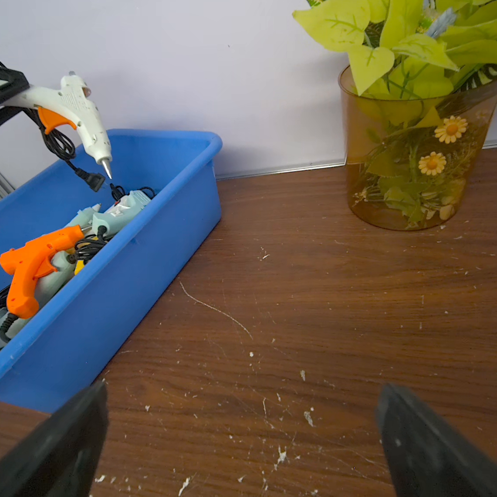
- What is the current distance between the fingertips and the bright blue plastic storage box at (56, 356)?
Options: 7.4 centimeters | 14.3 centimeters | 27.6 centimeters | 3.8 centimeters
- 27.6 centimeters
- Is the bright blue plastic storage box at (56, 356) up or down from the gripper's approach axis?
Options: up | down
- down
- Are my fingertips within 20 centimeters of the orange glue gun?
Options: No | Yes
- No
